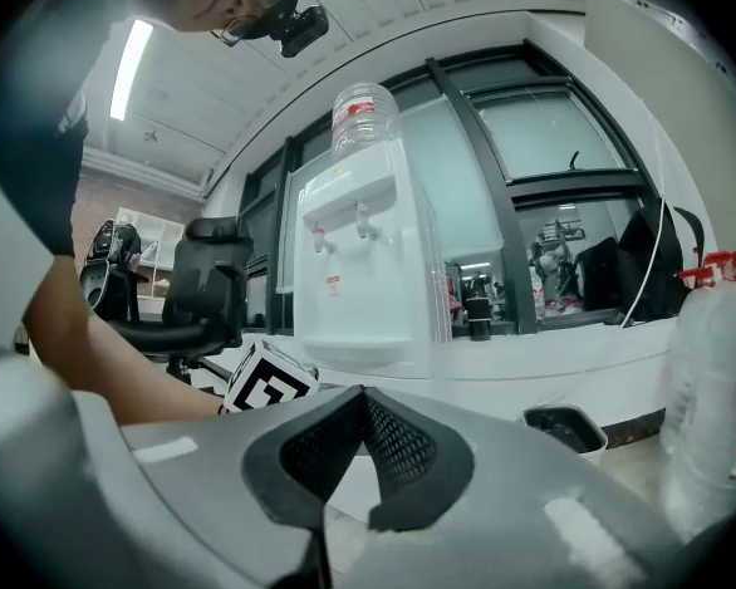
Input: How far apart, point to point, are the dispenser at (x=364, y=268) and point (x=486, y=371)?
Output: 18.0 inches
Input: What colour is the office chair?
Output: The office chair is black.
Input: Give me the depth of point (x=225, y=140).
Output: 67.8 inches
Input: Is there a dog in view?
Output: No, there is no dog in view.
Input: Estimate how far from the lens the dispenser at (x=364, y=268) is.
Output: 14.0 inches
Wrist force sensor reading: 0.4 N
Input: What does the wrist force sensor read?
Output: The wrist force sensor reads 0.4 N.
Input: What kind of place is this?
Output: It looks like an indoor office or workspace.
